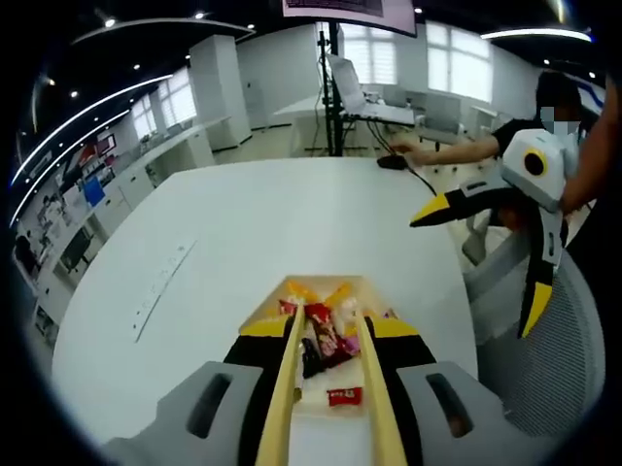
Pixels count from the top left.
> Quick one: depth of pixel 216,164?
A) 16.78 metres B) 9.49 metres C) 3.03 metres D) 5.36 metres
C) 3.03 metres
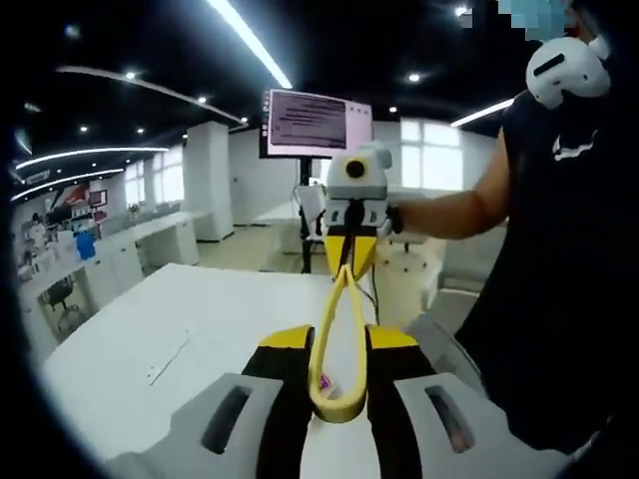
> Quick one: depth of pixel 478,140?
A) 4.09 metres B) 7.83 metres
A) 4.09 metres
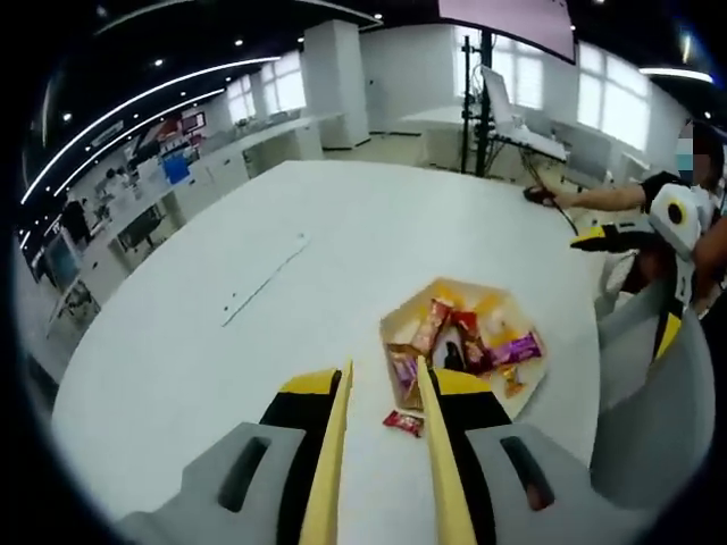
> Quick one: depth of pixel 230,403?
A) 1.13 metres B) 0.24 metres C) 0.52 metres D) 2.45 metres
B) 0.24 metres
